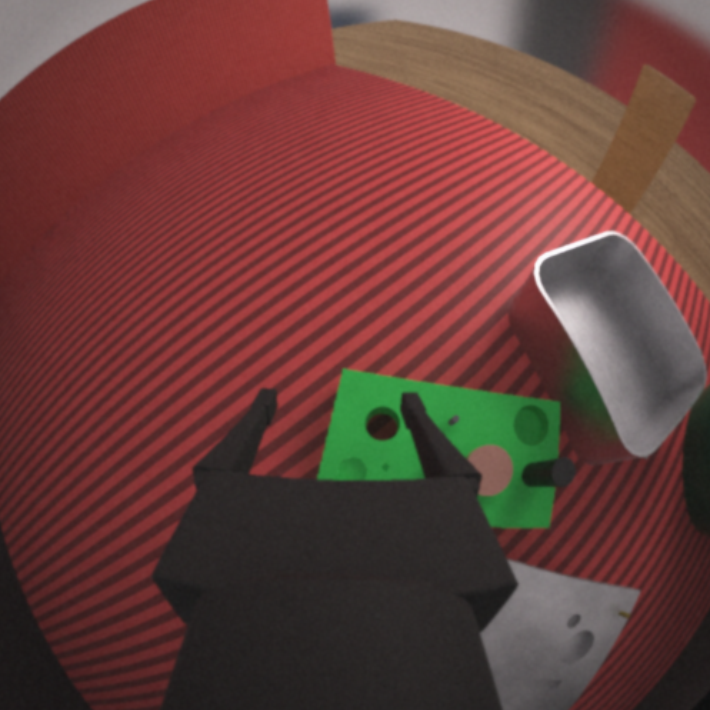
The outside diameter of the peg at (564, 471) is 1.9 centimetres.
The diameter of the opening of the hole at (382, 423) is 2.6 centimetres.
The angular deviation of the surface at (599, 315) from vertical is 90°.
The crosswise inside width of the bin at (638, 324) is 16.5 centimetres.
